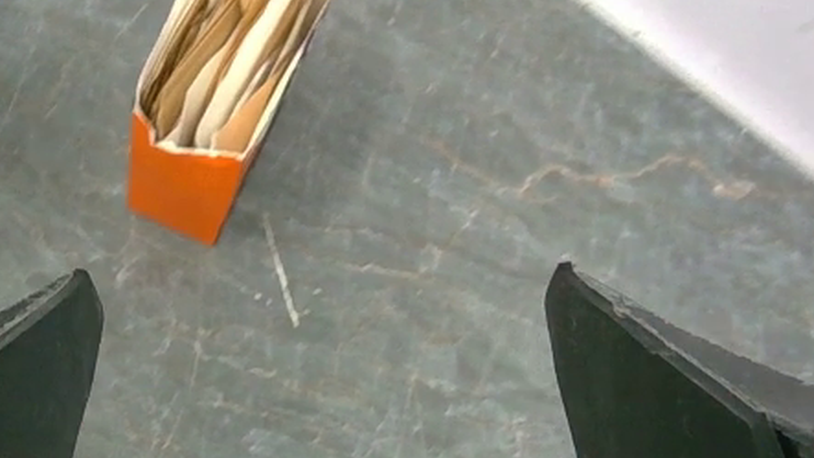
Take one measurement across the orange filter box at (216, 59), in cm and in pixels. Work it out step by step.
Actual size ≈ 6.4 cm
Edges: (161, 33), (283, 92)
Size in pixels = sqrt((283 - 161)^2 + (92 - 33)^2) = 136 px
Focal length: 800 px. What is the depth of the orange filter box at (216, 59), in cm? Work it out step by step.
Depth = focal length * actual size / size in pixels = 800 * 6.4 / 136 = 37.6 cm
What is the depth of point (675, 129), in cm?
57.8
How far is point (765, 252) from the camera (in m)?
0.561
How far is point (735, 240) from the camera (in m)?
0.558
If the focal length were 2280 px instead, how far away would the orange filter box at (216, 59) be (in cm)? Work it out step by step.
Depth = focal length * actual size / size in pixels = 2280 * 6.4 / 136 = 107.3 cm
